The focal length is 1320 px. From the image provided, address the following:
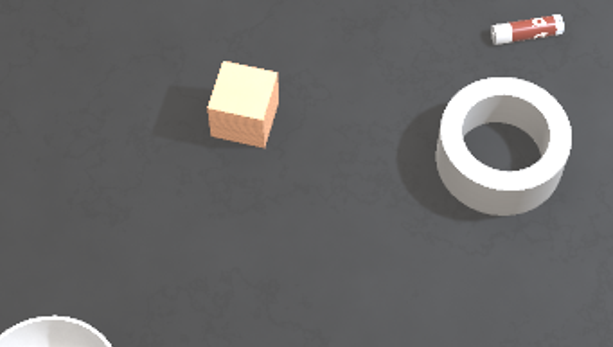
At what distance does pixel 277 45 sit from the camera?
4.067 ft

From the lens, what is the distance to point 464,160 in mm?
1127

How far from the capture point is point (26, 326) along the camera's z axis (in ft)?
3.50

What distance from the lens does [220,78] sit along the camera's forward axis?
1.16 meters

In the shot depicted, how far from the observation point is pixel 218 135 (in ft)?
3.90

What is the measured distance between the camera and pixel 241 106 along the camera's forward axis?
1150mm

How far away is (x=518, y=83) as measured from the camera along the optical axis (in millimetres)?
1163

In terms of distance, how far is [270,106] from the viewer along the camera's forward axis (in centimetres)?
116.9

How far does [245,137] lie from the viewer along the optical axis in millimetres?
1180
